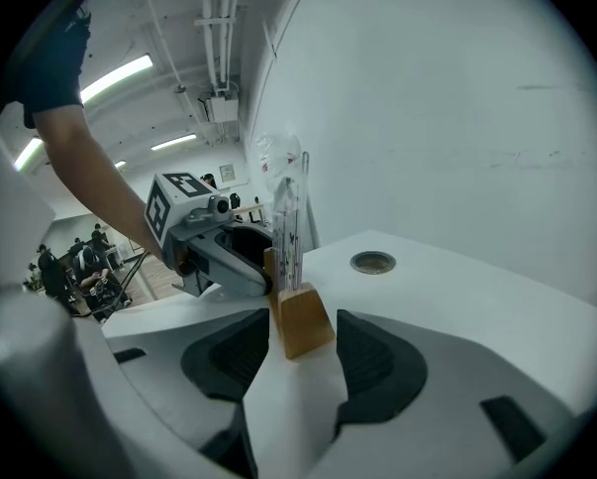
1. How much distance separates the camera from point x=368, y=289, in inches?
6.5 inches
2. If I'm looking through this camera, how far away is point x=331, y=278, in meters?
0.201 meters
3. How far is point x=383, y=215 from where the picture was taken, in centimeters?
51.8 centimeters
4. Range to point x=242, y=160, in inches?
176.5 inches
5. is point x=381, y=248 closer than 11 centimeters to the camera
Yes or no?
no
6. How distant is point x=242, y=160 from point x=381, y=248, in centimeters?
539.8 centimeters
